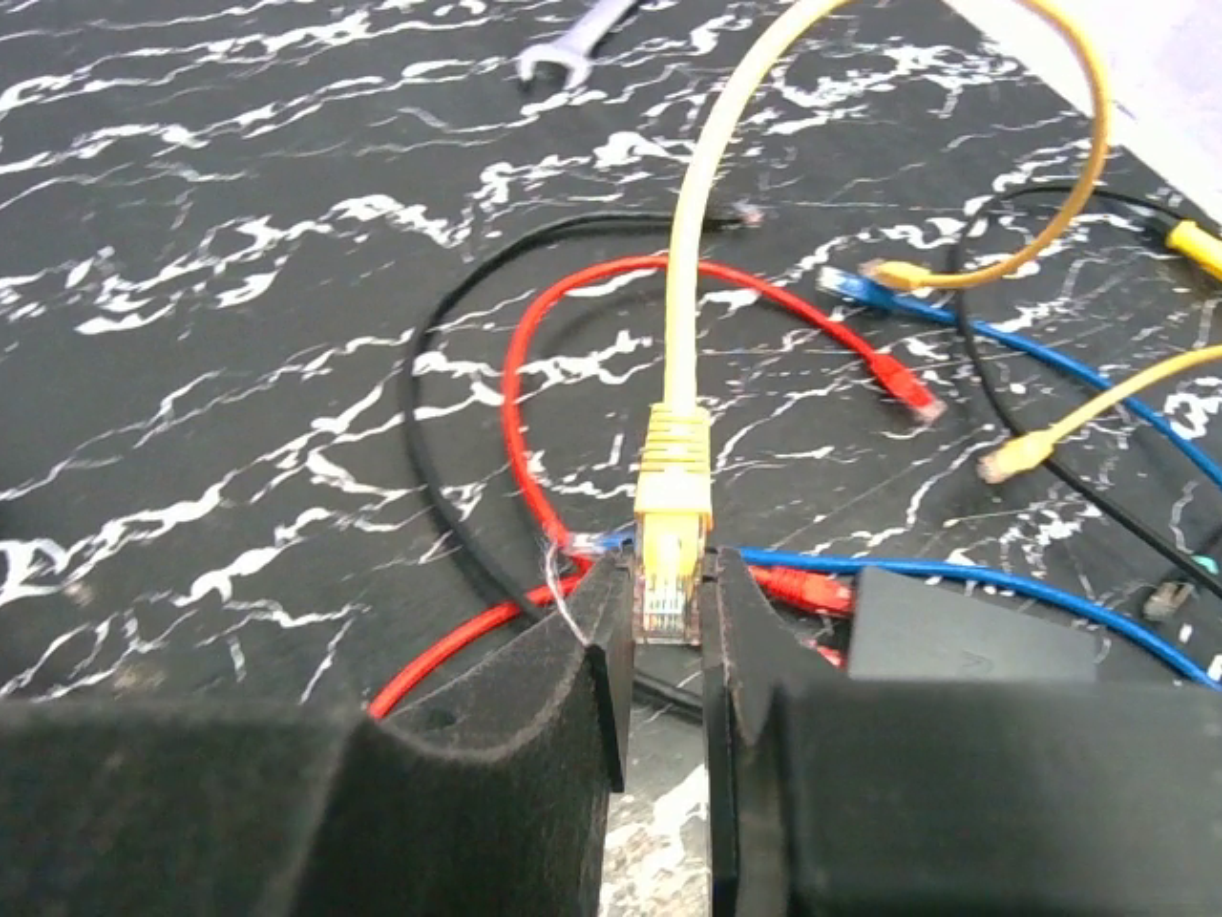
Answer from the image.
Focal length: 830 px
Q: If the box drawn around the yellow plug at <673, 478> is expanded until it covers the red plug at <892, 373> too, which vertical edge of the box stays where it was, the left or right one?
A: left
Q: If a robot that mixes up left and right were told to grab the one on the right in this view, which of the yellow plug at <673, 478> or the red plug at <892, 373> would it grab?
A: the yellow plug
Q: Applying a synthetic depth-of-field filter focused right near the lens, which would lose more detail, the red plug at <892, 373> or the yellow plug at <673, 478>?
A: the red plug
